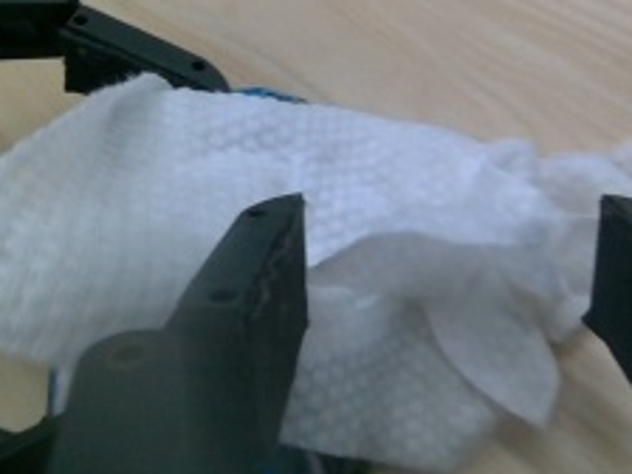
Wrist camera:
distance from camera to point (170, 139)?
a: 22.0 centimetres
b: 11.4 centimetres
c: 42.5 centimetres
d: 5.9 centimetres
=> b
What's the length of the vector from point (18, 413) to point (148, 119)?
a: 1.3 centimetres
b: 9.7 centimetres
c: 5.0 centimetres
d: 2.6 centimetres
=> b
distance camera point (574, 52)
a: 16.4 centimetres
b: 10.7 centimetres
=> a
